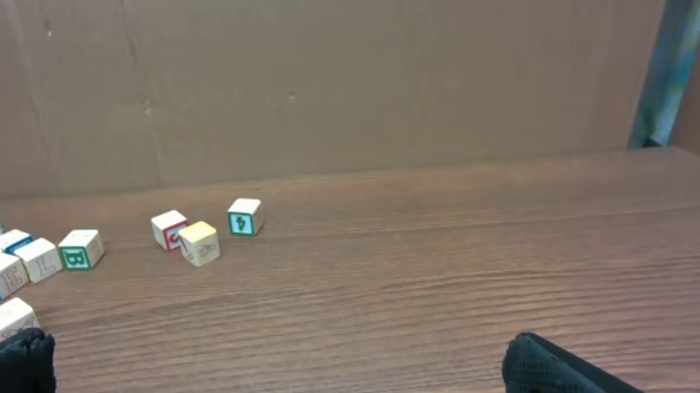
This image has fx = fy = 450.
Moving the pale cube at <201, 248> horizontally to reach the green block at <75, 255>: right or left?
left

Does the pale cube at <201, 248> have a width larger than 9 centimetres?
nope

